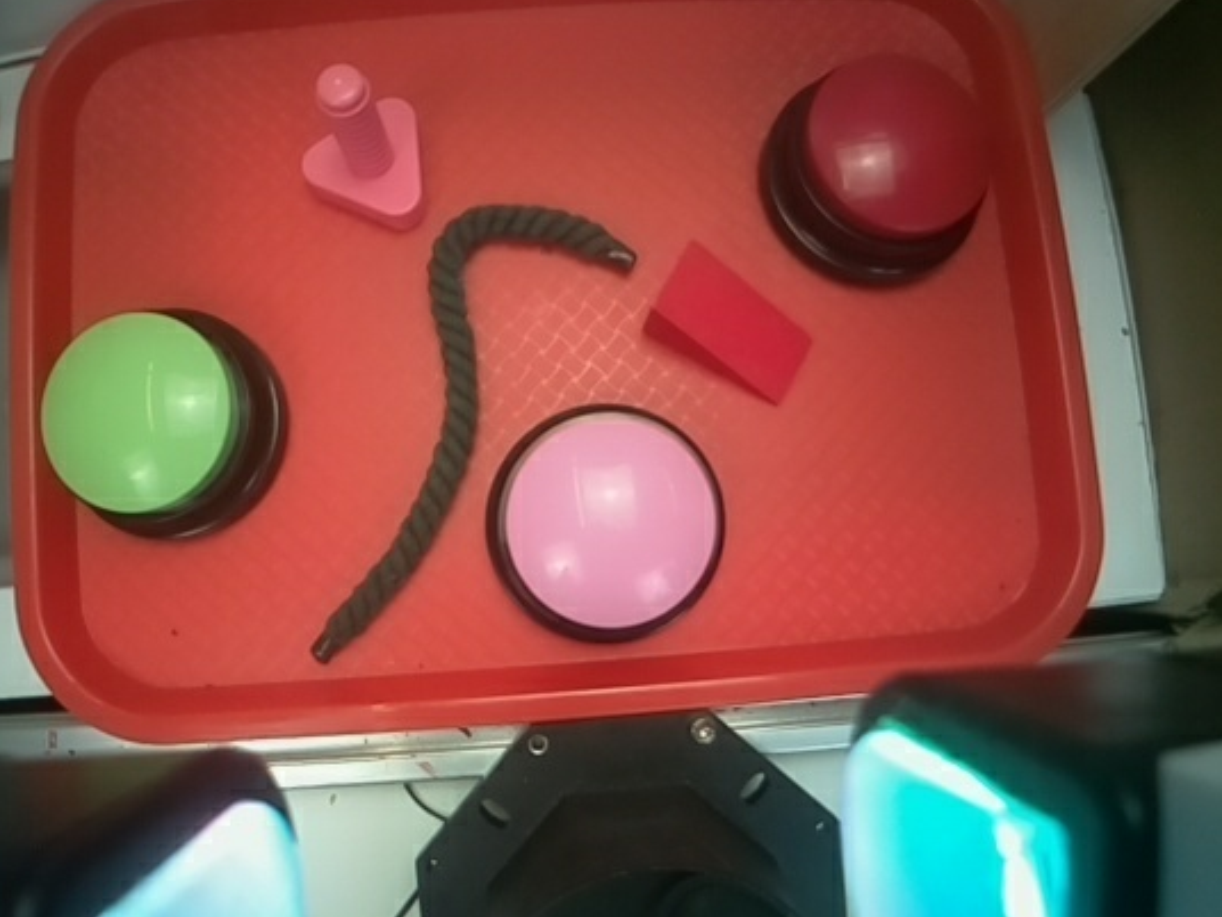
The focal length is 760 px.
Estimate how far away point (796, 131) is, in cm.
27.0
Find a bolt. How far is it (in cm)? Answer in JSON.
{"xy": [363, 151], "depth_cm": 27.2}
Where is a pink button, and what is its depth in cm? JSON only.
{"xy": [607, 523], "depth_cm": 25.4}
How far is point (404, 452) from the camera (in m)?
0.29
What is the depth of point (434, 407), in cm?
29.0
